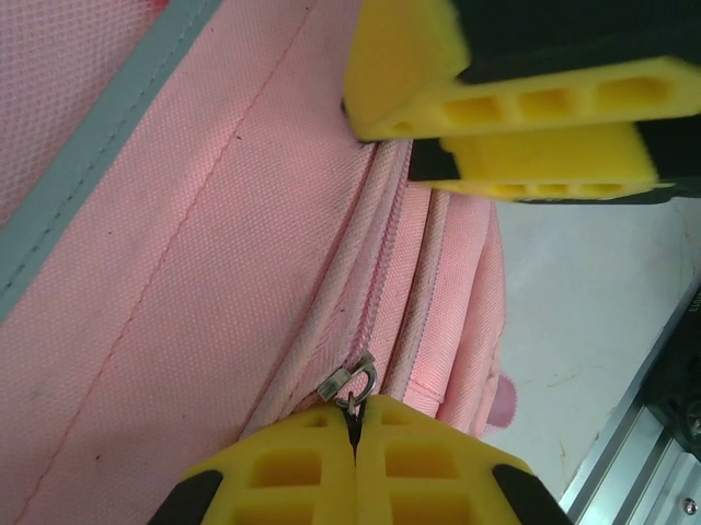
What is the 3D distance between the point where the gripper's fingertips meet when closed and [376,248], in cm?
3.8

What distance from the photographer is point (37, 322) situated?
0.08 metres

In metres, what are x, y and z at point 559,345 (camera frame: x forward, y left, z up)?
(0.269, -0.131, -0.052)

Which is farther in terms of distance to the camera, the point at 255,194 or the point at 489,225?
the point at 489,225

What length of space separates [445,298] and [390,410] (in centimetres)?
6.2

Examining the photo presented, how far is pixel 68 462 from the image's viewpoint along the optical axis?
0.278ft

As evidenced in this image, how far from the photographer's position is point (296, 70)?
0.338 ft

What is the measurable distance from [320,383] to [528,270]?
21.7 cm

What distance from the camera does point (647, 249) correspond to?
0.31 metres

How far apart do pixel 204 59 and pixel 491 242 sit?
110mm

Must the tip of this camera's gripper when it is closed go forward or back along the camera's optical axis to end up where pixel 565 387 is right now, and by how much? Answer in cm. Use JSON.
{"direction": "forward", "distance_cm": 17.1}

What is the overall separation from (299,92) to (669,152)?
0.09 meters

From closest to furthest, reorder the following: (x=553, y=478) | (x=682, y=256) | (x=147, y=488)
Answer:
1. (x=147, y=488)
2. (x=553, y=478)
3. (x=682, y=256)

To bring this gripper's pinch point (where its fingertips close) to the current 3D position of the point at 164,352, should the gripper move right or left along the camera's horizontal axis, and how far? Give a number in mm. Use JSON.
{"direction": "left", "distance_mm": 40}

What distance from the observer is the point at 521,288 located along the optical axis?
267 millimetres

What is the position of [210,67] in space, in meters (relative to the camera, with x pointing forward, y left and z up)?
(0.098, 0.032, 0.045)

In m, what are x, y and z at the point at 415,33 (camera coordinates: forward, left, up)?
(0.066, -0.010, 0.035)

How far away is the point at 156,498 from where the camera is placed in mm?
88

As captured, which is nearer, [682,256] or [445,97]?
[445,97]

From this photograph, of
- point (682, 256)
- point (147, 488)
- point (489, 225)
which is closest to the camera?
point (147, 488)

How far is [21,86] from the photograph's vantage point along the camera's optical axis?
3.21 inches

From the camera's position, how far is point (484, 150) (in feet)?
0.38

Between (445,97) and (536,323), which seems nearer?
(445,97)

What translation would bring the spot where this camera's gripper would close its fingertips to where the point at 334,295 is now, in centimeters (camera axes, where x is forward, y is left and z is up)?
(0.1, 0.5, 2.7)

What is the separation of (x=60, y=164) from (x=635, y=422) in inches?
13.12

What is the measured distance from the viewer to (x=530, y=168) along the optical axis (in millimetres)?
110

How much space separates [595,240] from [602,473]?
149 millimetres
